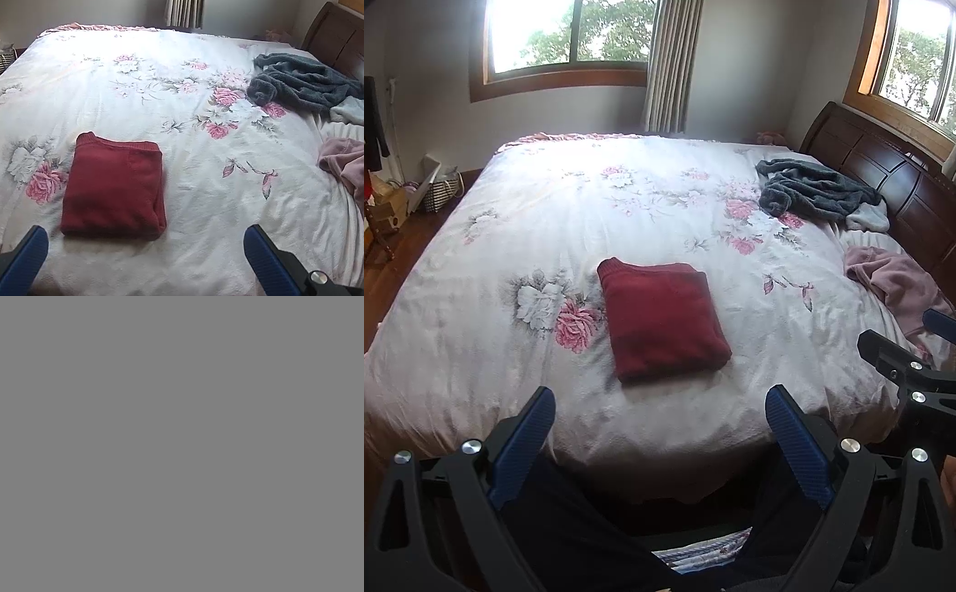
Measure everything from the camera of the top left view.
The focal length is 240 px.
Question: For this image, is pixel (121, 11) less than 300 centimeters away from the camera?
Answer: yes

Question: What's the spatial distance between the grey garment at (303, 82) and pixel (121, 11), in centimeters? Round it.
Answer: That's roughly 174 centimeters.

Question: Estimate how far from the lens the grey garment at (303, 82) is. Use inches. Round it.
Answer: Roughly 40 inches from the viewpoint.

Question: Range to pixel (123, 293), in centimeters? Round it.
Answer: Close to 41 centimeters.

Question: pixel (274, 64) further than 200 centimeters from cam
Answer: no

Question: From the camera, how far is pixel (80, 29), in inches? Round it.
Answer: 57 inches.

